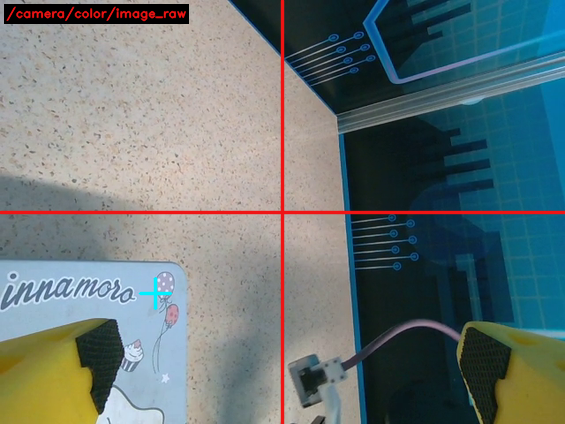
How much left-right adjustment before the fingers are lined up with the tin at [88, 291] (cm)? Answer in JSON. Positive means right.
{"right_cm": -10.1}
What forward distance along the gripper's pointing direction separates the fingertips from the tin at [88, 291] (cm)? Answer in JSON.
{"result_cm": 6.6}
